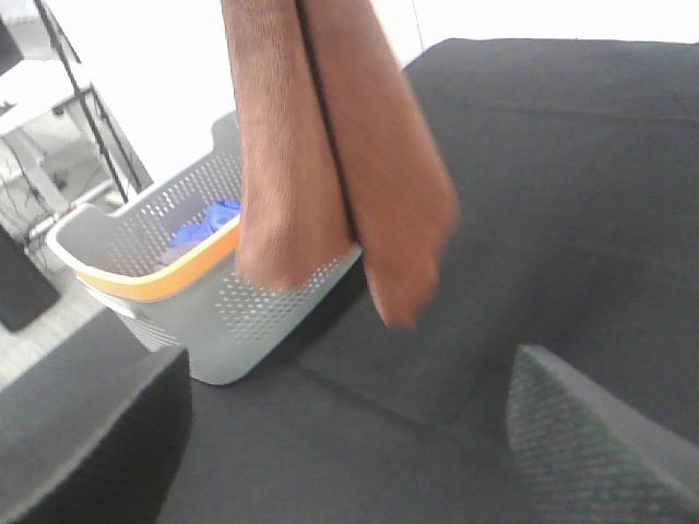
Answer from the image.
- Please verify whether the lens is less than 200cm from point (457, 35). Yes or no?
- yes
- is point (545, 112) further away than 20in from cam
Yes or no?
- yes
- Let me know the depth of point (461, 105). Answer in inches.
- 40.1in
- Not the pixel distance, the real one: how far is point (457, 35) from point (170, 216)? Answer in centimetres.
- 90.7cm
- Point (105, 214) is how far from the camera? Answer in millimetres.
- 727mm
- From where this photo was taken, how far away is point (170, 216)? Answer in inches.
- 31.5in
